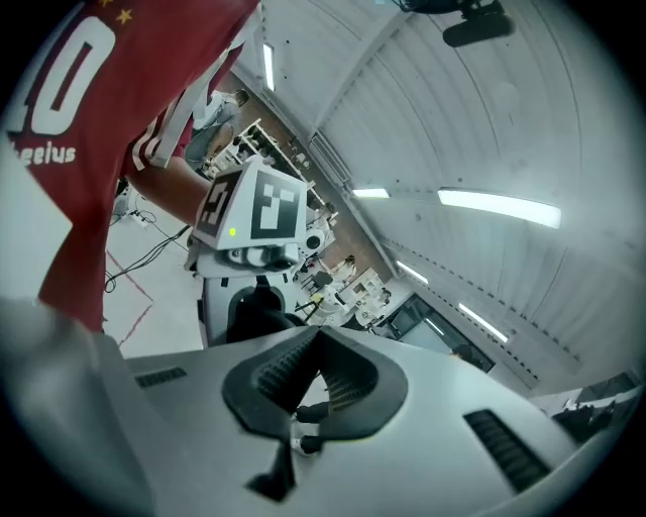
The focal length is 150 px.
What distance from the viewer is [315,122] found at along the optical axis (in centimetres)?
252.1

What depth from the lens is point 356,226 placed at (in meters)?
4.722

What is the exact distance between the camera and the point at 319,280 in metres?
3.675

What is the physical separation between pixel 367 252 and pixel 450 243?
295.7 cm

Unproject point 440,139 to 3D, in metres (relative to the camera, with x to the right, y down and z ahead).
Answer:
(1.259, -1.204, 1.150)

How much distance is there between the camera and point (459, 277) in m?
2.461

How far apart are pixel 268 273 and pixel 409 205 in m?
3.057

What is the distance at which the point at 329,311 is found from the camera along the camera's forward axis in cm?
199.4

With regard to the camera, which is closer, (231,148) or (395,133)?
(395,133)

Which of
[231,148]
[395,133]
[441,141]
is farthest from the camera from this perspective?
[231,148]

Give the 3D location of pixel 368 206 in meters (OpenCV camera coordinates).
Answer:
(1.334, -1.327, 4.163)

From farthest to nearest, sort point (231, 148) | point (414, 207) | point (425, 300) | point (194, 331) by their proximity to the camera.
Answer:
point (425, 300) → point (231, 148) → point (414, 207) → point (194, 331)

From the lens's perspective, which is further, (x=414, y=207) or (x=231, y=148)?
(x=231, y=148)

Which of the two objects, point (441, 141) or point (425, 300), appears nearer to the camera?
point (441, 141)

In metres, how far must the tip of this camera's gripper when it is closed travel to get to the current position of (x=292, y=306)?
0.089

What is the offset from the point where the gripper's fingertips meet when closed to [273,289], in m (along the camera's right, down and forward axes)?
(-0.048, -0.013, 0.055)

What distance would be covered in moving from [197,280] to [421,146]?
300.2cm

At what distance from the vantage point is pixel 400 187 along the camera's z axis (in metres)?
2.410

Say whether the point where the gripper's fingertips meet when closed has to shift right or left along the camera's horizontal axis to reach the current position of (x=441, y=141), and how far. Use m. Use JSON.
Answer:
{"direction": "right", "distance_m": 1.284}

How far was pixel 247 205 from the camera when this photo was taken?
9.9cm

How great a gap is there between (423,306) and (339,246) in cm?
345.2

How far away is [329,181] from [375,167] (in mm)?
1817

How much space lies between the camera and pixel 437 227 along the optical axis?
2248 mm

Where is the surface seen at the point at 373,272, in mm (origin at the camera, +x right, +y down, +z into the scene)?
(1789, 673, 5100)

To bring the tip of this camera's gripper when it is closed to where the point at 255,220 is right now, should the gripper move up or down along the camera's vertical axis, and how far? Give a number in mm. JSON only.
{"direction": "up", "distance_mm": 77}

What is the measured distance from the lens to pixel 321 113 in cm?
212.6

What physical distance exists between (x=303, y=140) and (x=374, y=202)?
8.457 feet
